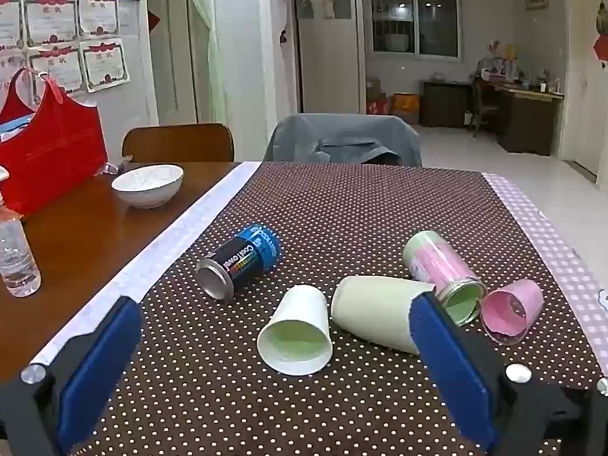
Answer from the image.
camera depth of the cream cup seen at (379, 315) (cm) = 34.0
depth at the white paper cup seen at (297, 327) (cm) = 34.9
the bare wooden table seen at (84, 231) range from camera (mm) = 669
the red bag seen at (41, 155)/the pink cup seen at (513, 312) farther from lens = red bag
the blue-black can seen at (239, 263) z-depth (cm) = 45.0
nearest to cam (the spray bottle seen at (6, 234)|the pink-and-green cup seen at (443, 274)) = pink-and-green cup
